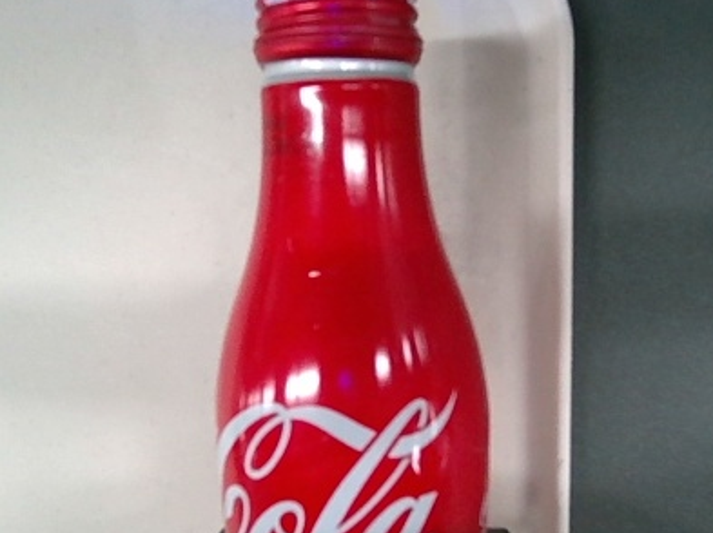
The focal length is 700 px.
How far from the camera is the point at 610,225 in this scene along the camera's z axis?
6.68 inches

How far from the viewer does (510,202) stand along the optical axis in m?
0.170

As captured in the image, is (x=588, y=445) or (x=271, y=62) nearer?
(x=271, y=62)

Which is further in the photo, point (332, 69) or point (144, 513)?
point (144, 513)

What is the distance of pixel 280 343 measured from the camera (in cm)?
10.7

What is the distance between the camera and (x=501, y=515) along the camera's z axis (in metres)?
0.177

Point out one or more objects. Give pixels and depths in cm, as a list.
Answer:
- coke bottle (351, 432): 10.4 cm

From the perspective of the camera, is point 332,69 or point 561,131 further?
point 561,131

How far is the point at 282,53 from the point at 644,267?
107mm

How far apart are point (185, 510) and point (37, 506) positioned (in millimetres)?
43

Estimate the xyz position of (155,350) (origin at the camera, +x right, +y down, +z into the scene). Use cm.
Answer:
(-5.3, 2.2, 18.6)

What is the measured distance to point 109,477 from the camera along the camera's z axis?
0.190 meters

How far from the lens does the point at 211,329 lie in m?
0.183

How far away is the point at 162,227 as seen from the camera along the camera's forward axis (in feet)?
0.599

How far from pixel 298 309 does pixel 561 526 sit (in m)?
0.110

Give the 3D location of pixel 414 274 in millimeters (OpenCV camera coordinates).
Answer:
(9, 1, 109)

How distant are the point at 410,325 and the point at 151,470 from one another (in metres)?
0.114

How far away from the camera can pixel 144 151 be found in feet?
0.597
